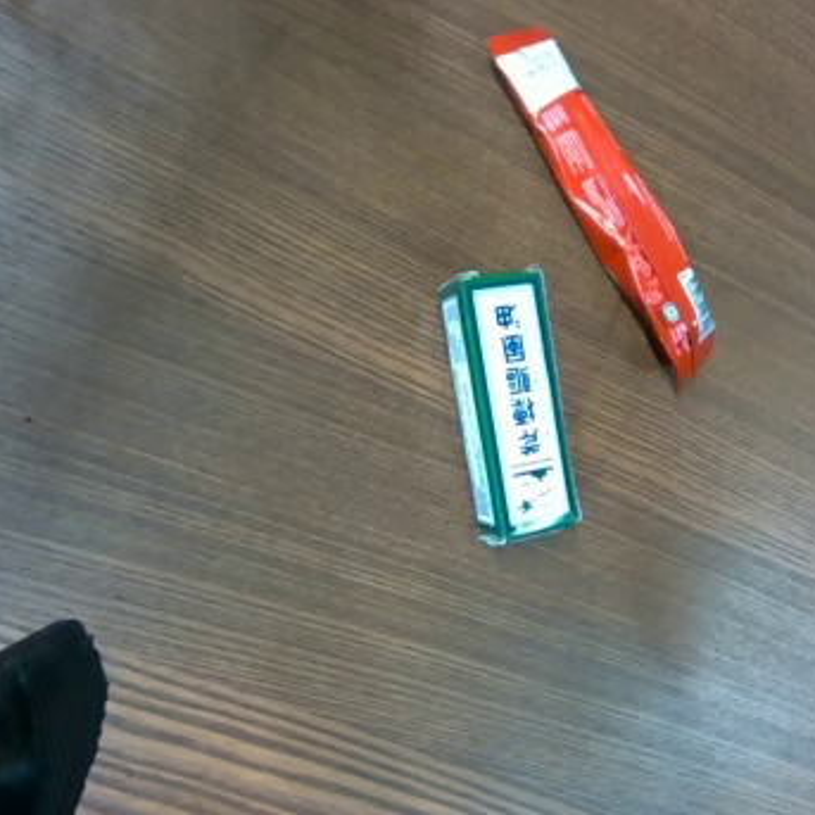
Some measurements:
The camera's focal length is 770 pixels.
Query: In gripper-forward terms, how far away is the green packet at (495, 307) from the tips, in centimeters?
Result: 18.6
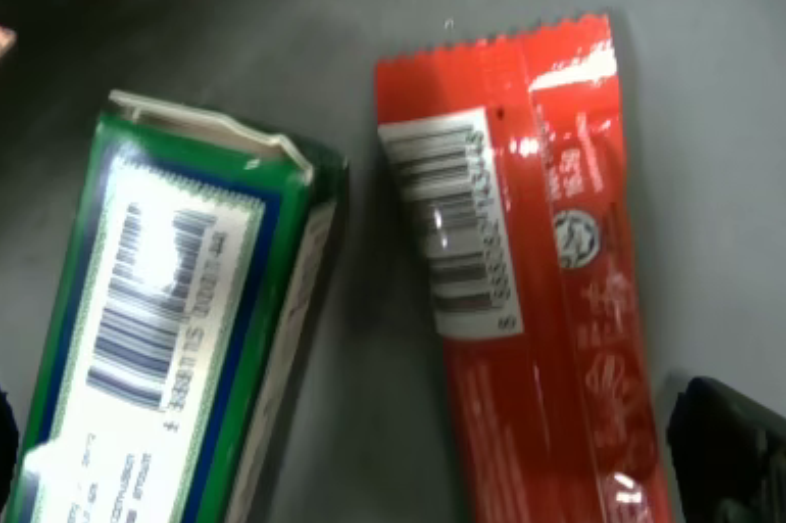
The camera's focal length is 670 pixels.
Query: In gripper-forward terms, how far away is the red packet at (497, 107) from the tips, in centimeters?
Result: 2.0
